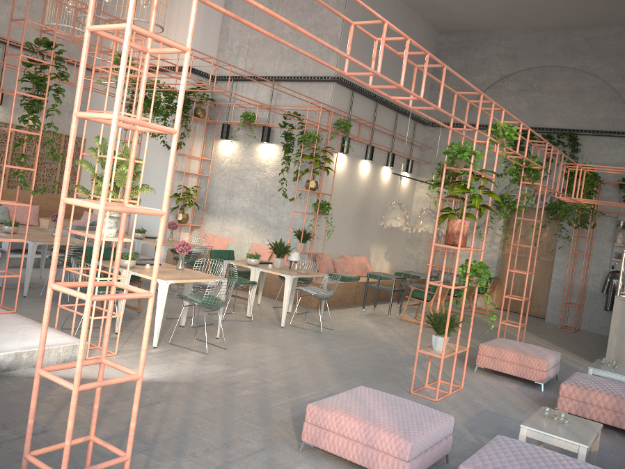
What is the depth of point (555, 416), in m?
5.34
